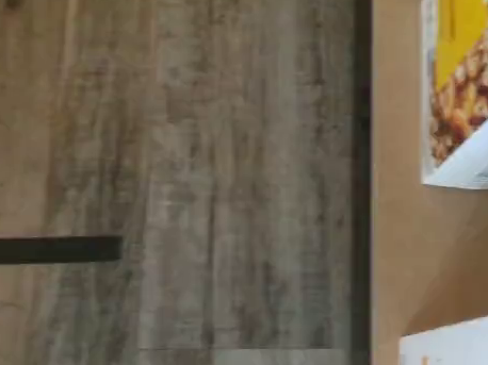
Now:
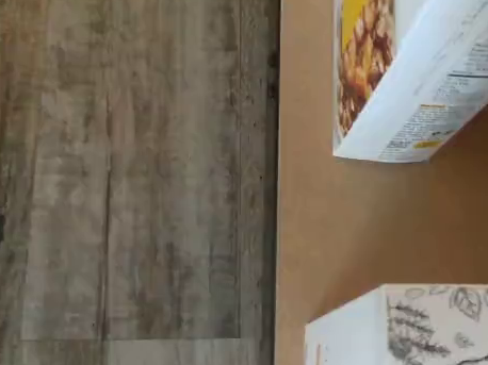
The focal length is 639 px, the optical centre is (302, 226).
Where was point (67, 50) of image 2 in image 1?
[174, 87]
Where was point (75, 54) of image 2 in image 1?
[180, 91]
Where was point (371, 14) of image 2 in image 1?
[474, 65]
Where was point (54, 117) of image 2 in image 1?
[164, 148]
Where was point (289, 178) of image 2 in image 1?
[382, 204]
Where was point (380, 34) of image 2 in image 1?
[486, 84]
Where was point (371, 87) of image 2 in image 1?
[472, 128]
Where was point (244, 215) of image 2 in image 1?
[333, 236]
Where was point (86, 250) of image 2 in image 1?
[193, 268]
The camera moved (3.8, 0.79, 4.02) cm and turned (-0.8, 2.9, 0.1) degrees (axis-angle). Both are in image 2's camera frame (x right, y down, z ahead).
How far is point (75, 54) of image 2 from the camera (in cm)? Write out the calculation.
Match in image 1: (180, 91)
Lens distortion: small
Corrected for the turn = (180, 91) rotated by (0.8, -2.9, -0.1) degrees = (145, 80)
Disparity in x = 145 - 75 = 70 px
Pixels from centre = 145 - 302 = -157 px
Depth = (focal length × move right - pixels from centre × move ahead) / disparity = (639 × 3.8 - (-157) × 4.02) / 70 = (2428.2 - (-631.14)) / 70 = 3059.34 / 70 = 43.7 cm
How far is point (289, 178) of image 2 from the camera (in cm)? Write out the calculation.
Match in image 1: (382, 204)
Lens distortion: small
Corrected for the turn = (382, 204) rotated by (0.8, -2.9, -0.1) degrees = (349, 195)
Disparity in x = 349 - 289 = 60 px
Pixels from centre = 349 - 302 = 47 px
Depth = (focal length × move right - pixels from centre × move ahead) / disparity = (639 × 3.8 - 47 × 4.02) / 60 = (2428.2 - 188.94) / 60 = 2239.26 / 60 = 37.3 cm
